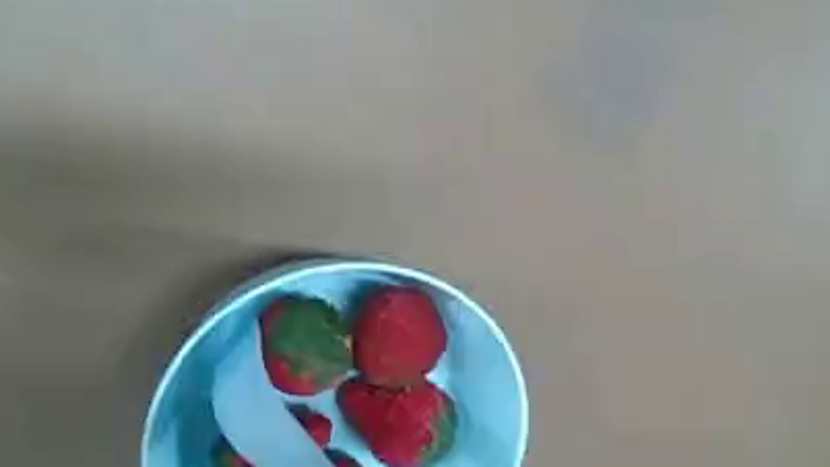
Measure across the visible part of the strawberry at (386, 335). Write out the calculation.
True span ≈ 2.9 cm
Edge pixels: (354, 335), (447, 335)
Apparent span = 447 - 354 = 93 px
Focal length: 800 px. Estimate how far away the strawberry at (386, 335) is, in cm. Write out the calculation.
Distance from the camera = focal length × true span / apparent span = 800 × 2.9 / 93 = 24.9 cm
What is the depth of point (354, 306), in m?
0.259
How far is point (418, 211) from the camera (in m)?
0.276
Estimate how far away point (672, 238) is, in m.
0.314
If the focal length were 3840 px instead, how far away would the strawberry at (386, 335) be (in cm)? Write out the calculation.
Distance from the camera = focal length × true span / apparent span = 3840 × 2.9 / 93 = 119.7 cm
